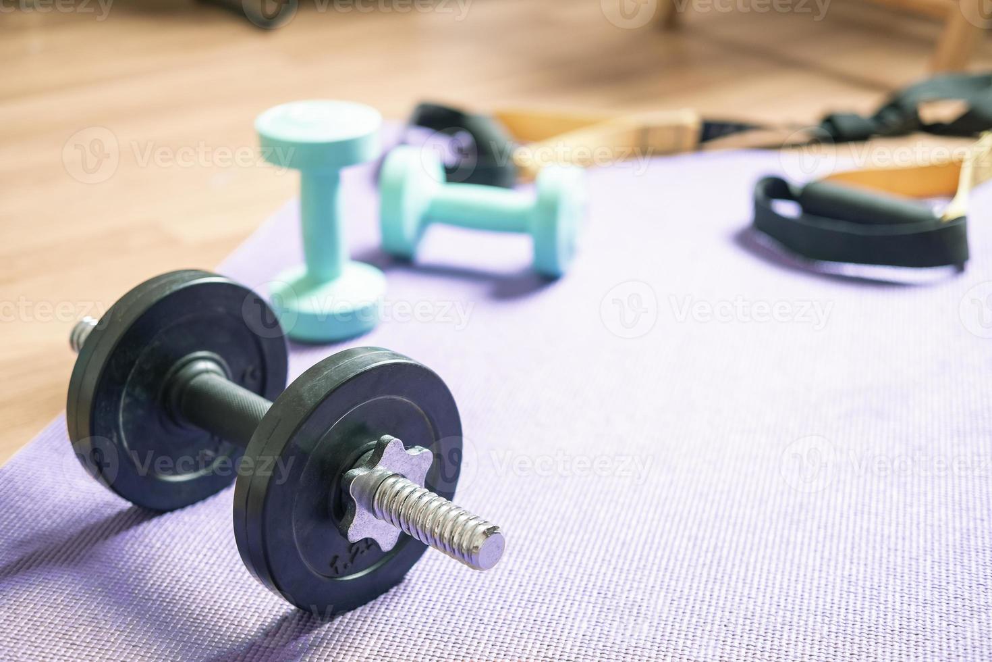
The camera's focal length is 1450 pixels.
Operator: What is the distance between the camera and the threaded metal bolt at pixel (x=414, y=508)? Use centimetres. Roughly is fine. Digits only.
Robot: 76
Operator: I want to know how far the dumbbell weight plate at pixel (x=318, y=467) is from the camera. Use centimetres. Roughly is fine. Digits only.
Robot: 77
Operator: How far from the camera would you say the black nylon strap at pixel (x=859, y=226) is? Use centimetres. Roughly is fine. Digits only.
Robot: 128
